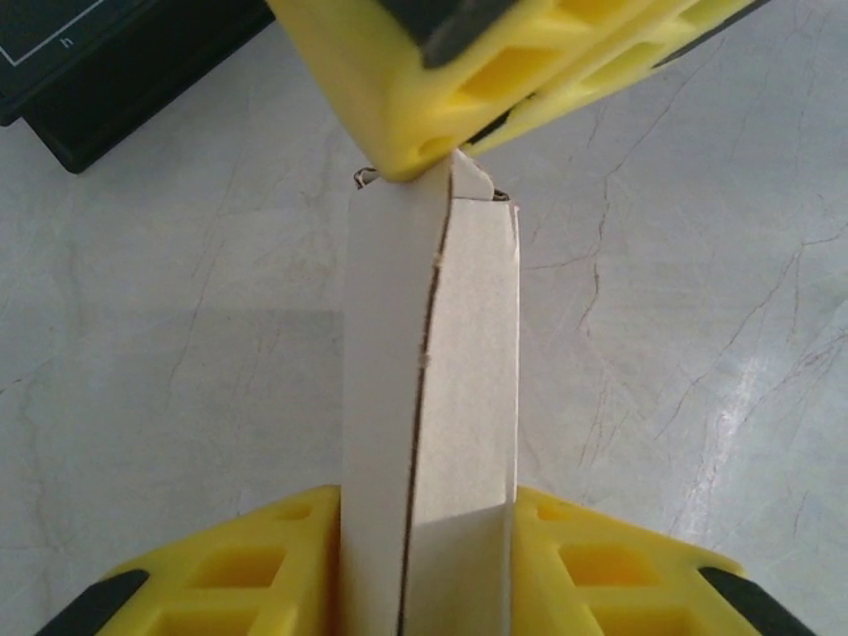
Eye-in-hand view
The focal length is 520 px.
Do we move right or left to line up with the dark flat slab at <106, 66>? left
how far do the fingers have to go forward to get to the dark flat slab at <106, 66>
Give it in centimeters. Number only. 16.0
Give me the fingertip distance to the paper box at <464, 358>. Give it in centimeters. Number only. 3.7
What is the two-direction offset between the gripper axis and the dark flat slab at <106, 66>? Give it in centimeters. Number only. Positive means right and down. [-12.3, -7.3]
